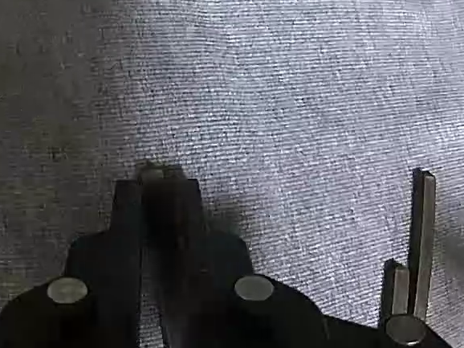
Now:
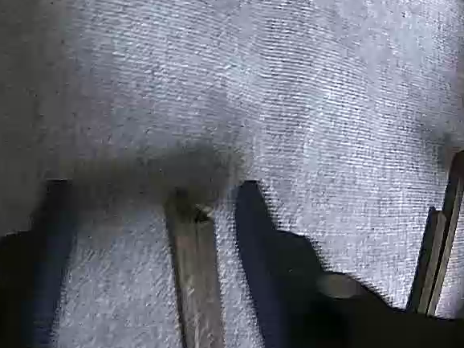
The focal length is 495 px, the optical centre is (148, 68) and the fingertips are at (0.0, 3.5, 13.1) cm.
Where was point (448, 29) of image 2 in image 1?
[374, 12]
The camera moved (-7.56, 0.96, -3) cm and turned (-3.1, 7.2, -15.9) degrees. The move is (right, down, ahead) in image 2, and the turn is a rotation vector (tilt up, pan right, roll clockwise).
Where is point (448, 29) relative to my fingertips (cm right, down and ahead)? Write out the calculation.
Match in image 1: (374, 12)
Lens distortion: too large to triangulate
Estimated depth: about 19.3 cm
Right of the camera: about 13.5 cm
Down from the camera: about -1.8 cm
From the fingertips = (right, down, depth) - fingertips = (13.5, -1.8, 19.3) - (0.0, 3.5, 13.1) = (13.5, -5.3, 6.2) cm
Between the fingers? no
